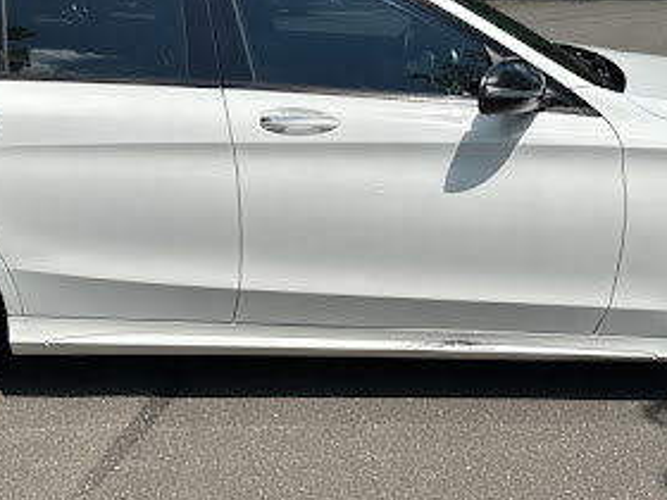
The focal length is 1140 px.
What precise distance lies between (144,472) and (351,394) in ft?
2.87

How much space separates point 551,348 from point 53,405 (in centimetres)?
169

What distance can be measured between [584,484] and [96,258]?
1673mm

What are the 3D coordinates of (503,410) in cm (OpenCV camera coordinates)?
(57, 54, 394)

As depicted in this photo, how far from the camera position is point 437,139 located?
361cm

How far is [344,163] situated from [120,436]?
1.13 metres

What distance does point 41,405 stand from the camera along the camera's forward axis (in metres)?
3.92

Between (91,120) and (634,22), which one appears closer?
(91,120)

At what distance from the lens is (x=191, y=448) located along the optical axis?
3628 millimetres

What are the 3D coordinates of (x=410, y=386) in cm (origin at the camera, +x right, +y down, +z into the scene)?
(27, 48, 413)

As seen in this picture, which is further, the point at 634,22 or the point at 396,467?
the point at 634,22

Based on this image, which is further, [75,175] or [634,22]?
[634,22]

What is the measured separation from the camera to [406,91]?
3.67m

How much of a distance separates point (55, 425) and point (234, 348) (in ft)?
2.07

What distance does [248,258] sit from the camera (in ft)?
12.2

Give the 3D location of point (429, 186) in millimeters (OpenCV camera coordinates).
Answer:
(305, -202, 3627)

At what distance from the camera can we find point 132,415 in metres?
3.86

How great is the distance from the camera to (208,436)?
3709 millimetres

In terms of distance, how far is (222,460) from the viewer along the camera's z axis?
3.56 m

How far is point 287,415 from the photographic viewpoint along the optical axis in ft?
12.7

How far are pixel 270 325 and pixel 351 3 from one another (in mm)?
1096
